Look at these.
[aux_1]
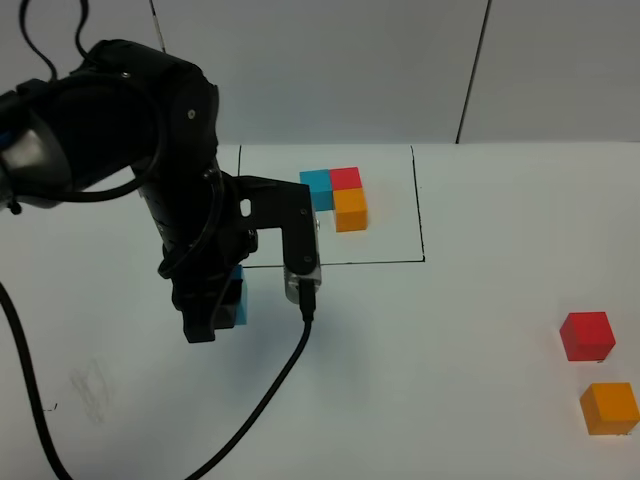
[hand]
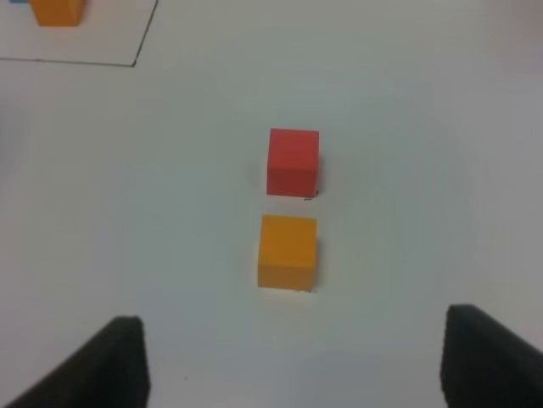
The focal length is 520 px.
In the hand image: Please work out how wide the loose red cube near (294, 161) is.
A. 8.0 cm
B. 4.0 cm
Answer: B
